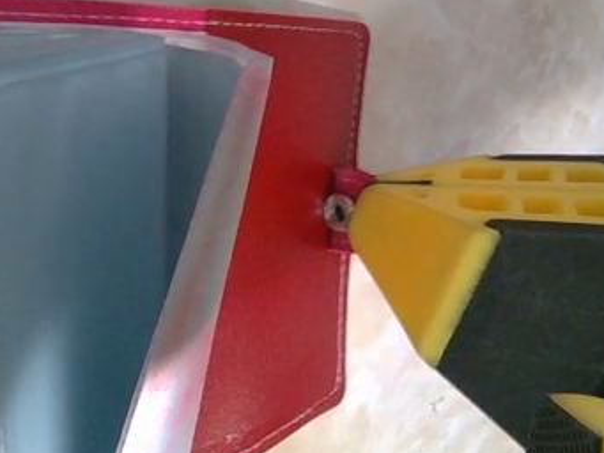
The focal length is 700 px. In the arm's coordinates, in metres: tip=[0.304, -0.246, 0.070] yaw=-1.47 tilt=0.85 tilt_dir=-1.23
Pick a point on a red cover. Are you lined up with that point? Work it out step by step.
Red cover: pixel (273, 377)
Going straight down, the gripper lands at: (53, 300)
Offset right in the picture ≈ 0.056 m
Offset up in the picture ≈ -0.041 m
Picture right, in the arm's axes = (cos(yaw), sin(yaw)) = (cos(-1.47), sin(-1.47)) = (0.101, -0.995)
Picture up, in the arm's axes = (-sin(yaw), cos(yaw)) = (0.995, 0.101)
Move = offset right × picture right + offset up × picture up = 0.056 × (0.101, -0.995) + (-0.041) × (0.995, 0.101) = (-0.035, -0.060) m
New position = tip + move = (0.304, -0.246) + (-0.035, -0.060) = (0.269, -0.306) m
Length of the move = √((-0.035)² + (-0.060)²) = 0.069 m
Lined up (within 0.02 m)? 0.069 ≥ 0.02, so no
